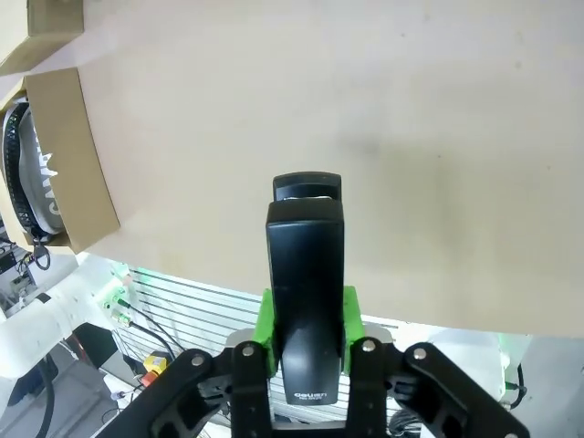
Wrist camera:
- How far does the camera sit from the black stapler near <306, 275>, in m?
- 0.120 m.
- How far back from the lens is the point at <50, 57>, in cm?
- 35.7 cm.
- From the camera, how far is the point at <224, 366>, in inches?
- 4.1 in.
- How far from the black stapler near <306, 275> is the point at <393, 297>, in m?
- 0.233 m.
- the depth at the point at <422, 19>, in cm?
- 20.9 cm.
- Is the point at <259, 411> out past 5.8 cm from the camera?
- Yep.
